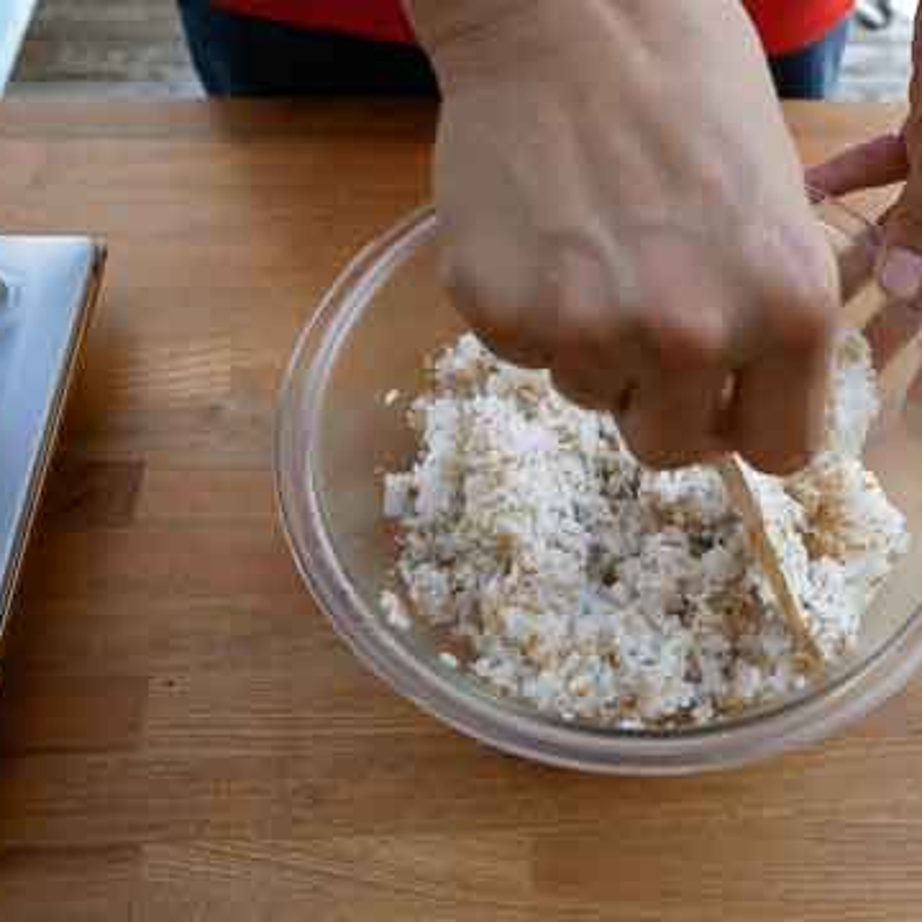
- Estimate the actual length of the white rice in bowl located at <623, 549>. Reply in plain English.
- At its longest, the white rice in bowl located at <623, 549> measures roughly 6.8 inches.
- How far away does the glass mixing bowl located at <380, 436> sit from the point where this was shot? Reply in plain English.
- The depth of the glass mixing bowl located at <380, 436> is 26.6 inches.
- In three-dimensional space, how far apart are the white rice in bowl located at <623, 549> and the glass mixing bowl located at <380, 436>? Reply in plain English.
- The white rice in bowl located at <623, 549> and the glass mixing bowl located at <380, 436> are 4.0 inches apart.
